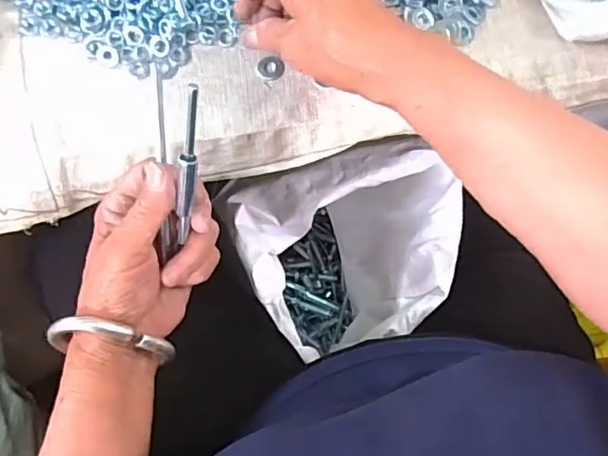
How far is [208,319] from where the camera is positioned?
428 mm

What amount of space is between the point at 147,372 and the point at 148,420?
0.102ft

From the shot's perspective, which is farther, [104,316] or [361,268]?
[361,268]

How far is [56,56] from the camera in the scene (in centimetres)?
40.2

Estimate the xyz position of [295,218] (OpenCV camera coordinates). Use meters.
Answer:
(-0.008, -0.009, 0.538)

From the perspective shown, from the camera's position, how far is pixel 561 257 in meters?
0.291

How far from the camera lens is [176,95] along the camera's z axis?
40.6cm

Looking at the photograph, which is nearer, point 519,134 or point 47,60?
point 519,134

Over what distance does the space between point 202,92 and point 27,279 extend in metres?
0.457

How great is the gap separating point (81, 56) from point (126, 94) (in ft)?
0.138

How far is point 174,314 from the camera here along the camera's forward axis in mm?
386

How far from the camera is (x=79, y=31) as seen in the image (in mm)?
406

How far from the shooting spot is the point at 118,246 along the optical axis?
13.48 inches

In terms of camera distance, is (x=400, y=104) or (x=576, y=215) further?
(x=400, y=104)

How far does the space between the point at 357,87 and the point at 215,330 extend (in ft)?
0.707

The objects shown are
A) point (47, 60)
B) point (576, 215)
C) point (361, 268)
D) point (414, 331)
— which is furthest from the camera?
point (361, 268)

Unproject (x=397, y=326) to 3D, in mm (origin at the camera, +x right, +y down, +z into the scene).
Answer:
(95, 101, 565)

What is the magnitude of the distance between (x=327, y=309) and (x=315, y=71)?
47.7 centimetres

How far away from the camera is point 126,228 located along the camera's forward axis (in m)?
0.343

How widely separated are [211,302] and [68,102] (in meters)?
0.179

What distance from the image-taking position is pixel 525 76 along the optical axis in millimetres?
420

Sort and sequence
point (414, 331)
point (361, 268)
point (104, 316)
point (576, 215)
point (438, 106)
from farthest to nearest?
point (361, 268) > point (414, 331) > point (104, 316) > point (438, 106) > point (576, 215)

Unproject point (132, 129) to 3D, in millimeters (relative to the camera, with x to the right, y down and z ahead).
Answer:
(-123, -71, 399)
